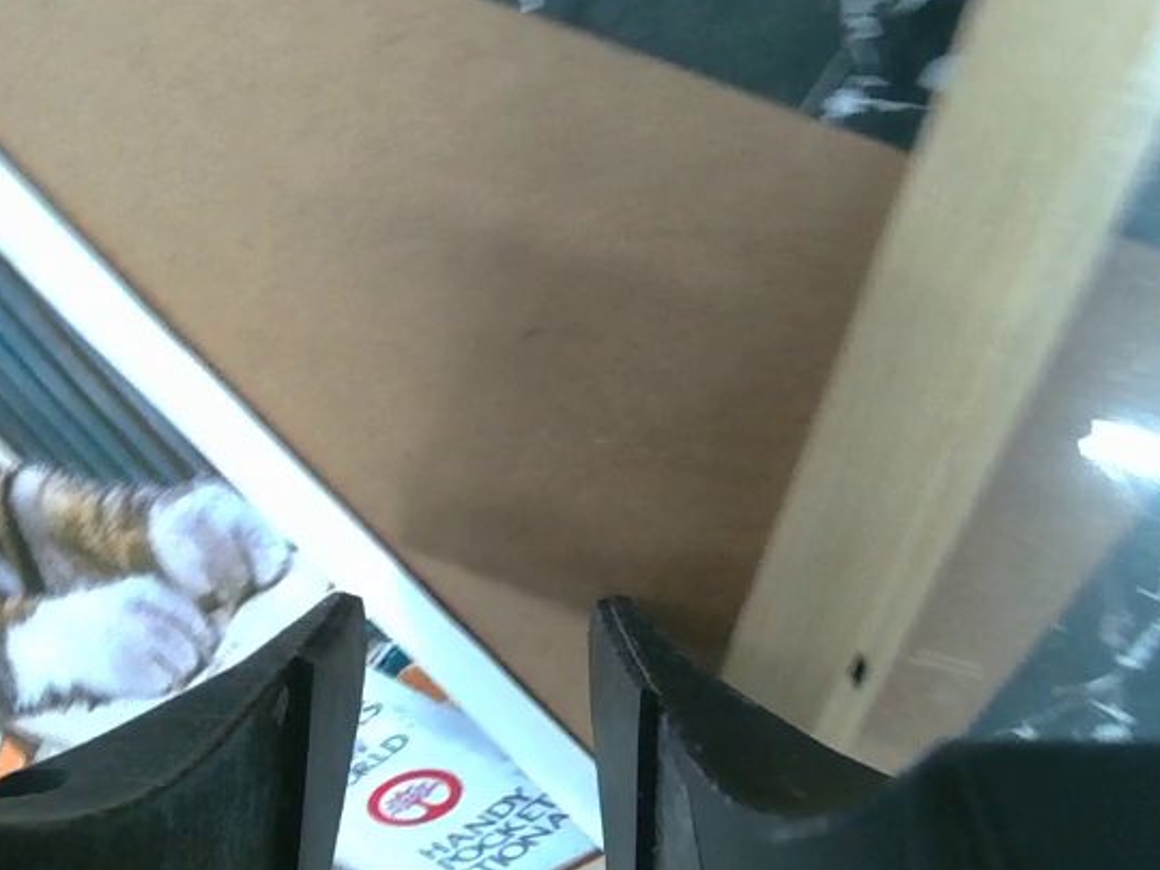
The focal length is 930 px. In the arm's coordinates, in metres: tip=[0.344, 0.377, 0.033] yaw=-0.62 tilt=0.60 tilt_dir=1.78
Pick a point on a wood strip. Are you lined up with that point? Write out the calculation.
Wood strip: at (1077, 48)
Going straight down, the gripper lands at: (502, 579)
Gap right in the picture: about 0.067 m
Gap up in the picture: about 0.082 m
Picture right, in the arm's axes = (cos(yaw), sin(yaw)) = (cos(-0.62), sin(-0.62)) = (0.814, -0.581)
Picture up, in the arm's axes = (-sin(yaw), cos(yaw)) = (0.581, 0.814)
Move = gap right * picture right + gap up * picture up = 0.067 * (0.814, -0.581) + 0.082 * (0.581, 0.814) = (0.102, 0.028) m
Target = tip + move = (0.344, 0.377) + (0.102, 0.028) = (0.446, 0.405) m
Distance to move = sqrt(0.102^2 + 0.028^2) = 0.106 m
Lined up (within 0.02 m)? 0.106 >= 0.02, so no
